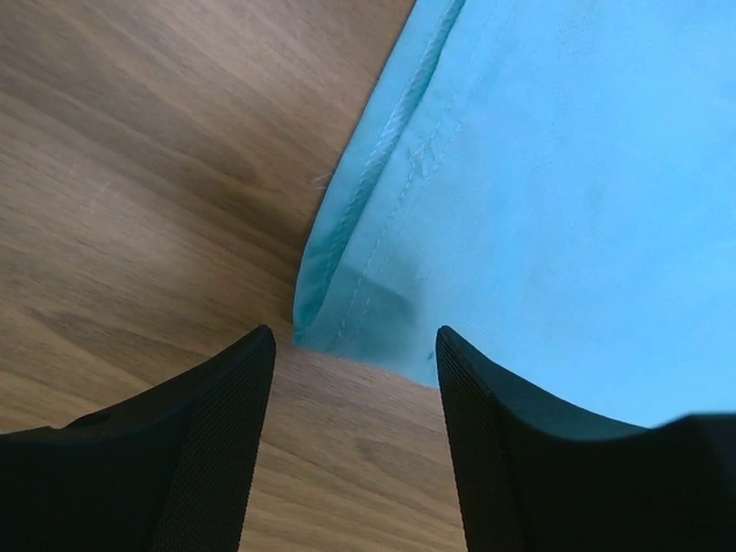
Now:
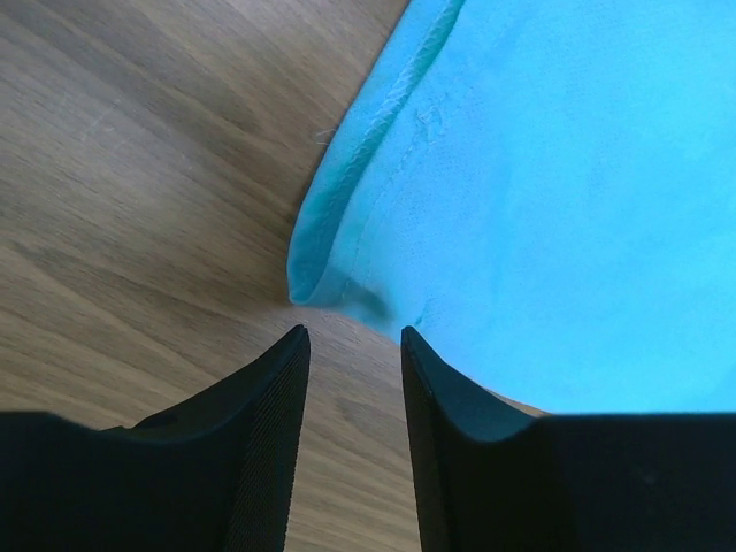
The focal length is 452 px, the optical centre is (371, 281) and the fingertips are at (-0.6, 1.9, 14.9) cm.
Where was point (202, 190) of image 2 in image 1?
[209, 243]
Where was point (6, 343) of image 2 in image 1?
[25, 408]
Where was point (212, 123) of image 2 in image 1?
[214, 179]
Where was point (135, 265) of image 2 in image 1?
[148, 321]
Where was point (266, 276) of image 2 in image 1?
[276, 322]
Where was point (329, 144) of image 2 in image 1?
[327, 188]
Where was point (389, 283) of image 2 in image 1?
[395, 319]
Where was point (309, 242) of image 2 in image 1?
[315, 284]
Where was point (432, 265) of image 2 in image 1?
[441, 296]
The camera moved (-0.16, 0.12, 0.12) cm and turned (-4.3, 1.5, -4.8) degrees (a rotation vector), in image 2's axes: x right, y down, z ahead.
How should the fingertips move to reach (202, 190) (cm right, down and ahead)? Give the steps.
Same point in image 1: (209, 243)
Lens distortion: small
With the camera's turn undone = (209, 243) rotated by (4.3, -1.5, 4.8) degrees = (199, 194)
Parallax in y = 194 - 190 = 4 px, too small to triangulate
Depth ≈ 13.9 cm
Right of the camera = (x - centre x) * depth / focal length = (202 - 371) * 13.9 / 452 = -5.2 cm
Down from the camera = (y - centre y) * depth / focal length = (190 - 281) * 13.9 / 452 = -2.8 cm
From the fingertips = (right, down, depth) - fingertips = (-5.2, -2.8, 13.9) - (-0.6, 1.9, 14.9) = (-4.6, -4.7, -1.0) cm
Between the fingers? no
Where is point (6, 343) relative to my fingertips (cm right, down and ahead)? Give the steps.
Same point in image 1: (25, 408)
Lens distortion: small
With the camera's turn undone = (25, 408) rotated by (4.3, -1.5, 4.8) degrees = (3, 345)
Parallax in x = 3 - 6 = -3 px, too small to triangulate
Depth ≈ 14.5 cm
Right of the camera ≈ -11.9 cm
Down from the camera ≈ 2.0 cm
From the fingertips = (right, down, depth) - fingertips = (-11.9, 2.0, 14.5) - (-0.6, 1.9, 14.9) = (-11.3, 0.1, -0.4) cm
Between the fingers? no
